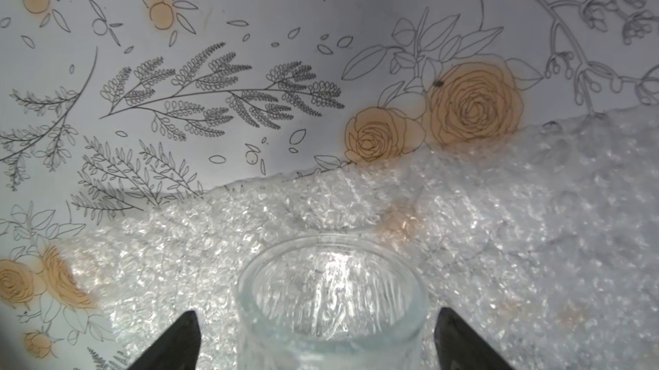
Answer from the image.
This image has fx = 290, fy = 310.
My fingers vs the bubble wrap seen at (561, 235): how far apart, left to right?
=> Right: 11.0 cm
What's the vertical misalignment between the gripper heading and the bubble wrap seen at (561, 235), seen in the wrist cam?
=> Up: 0.2 cm
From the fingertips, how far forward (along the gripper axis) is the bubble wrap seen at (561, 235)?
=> Roughly 4.1 cm
